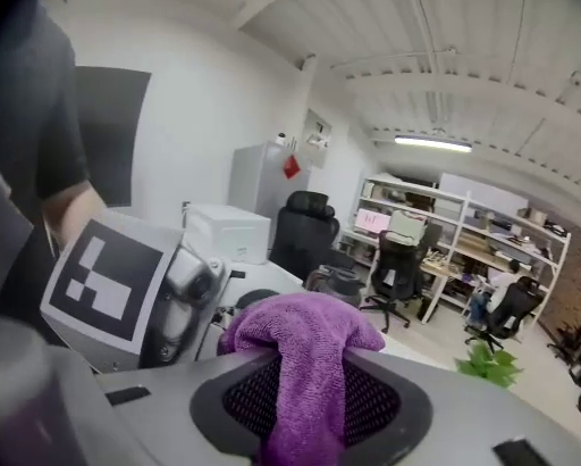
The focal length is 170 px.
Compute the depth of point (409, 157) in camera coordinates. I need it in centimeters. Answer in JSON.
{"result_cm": 292.9}
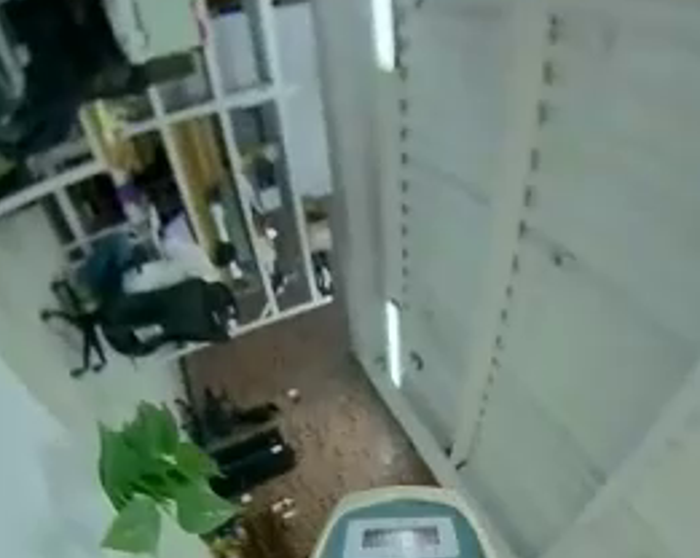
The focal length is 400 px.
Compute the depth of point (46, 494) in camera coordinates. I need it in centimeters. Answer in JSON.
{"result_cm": 41.3}
